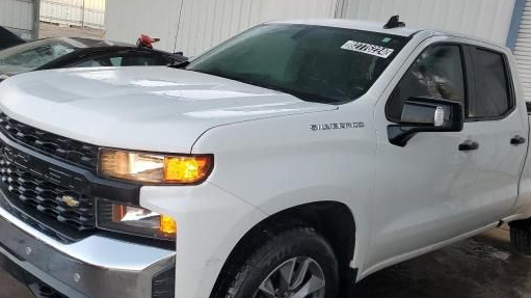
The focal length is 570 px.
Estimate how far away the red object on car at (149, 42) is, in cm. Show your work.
Edges: (140, 34), (159, 41)
Real size ≈ 23.8 cm
Apparent size = √((159 - 140)² + (41 - 34)²) = 20 px
Distance = focal length · real size / apparent size = 570 · 23.8 / 20 = 678.3 cm
